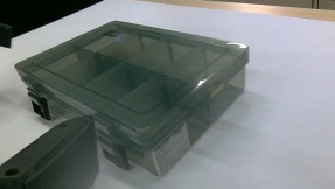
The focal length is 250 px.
Prompt: i need the depth for pixel <160, 174>
In metres, please. Number only.
Response: 0.17

Prompt: is the camera less than 0.43 meters away from pixel <230, 109>
Write 1 for yes and 0 for no.
Response: 1

Prompt: Say the depth of pixel <16, 68>. In metres, please. Number only.
Response: 0.27

Prompt: distance from camera to pixel <329, 76>? In metres, please. Number only.
Response: 0.23

